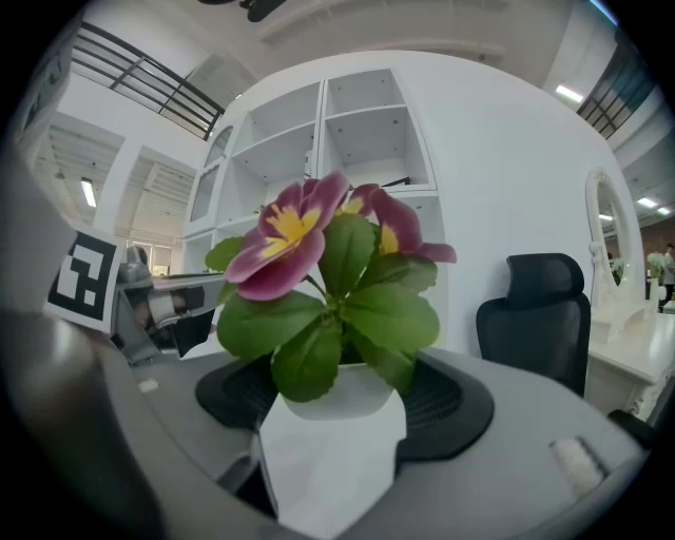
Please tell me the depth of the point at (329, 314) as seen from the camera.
~7.2 centimeters

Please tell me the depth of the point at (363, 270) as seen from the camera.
~7.1 centimeters

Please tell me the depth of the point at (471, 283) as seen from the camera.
~44.9 centimeters

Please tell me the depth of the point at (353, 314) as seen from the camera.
~6.5 centimeters

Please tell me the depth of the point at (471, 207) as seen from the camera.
~45.6 centimeters

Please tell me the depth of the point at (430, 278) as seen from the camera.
~7.3 centimeters

